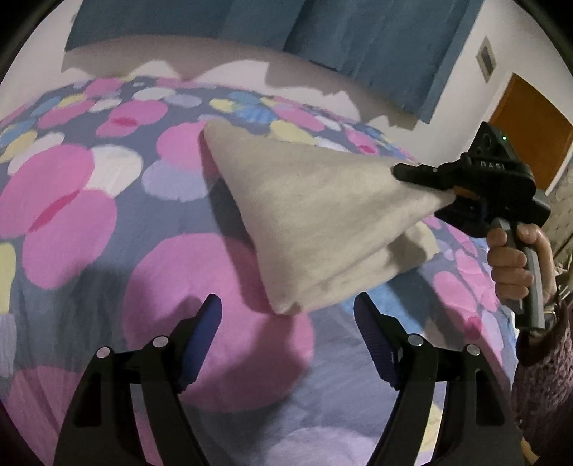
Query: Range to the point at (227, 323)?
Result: 12.7 centimetres.
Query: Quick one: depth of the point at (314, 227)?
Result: 15.1 centimetres.
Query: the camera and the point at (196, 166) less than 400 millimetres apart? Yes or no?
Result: Yes.
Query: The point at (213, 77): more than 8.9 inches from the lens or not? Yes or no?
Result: Yes.
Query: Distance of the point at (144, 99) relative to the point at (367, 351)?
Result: 55.6 centimetres.
